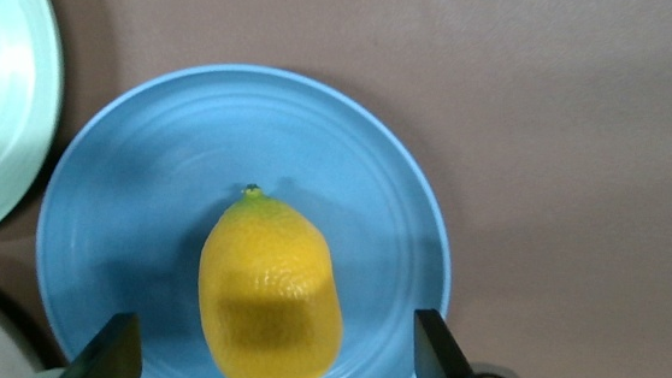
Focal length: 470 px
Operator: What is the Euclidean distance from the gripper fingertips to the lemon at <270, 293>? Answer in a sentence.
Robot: Right now, the lemon at <270, 293> is 0.014 m from the gripper tips.
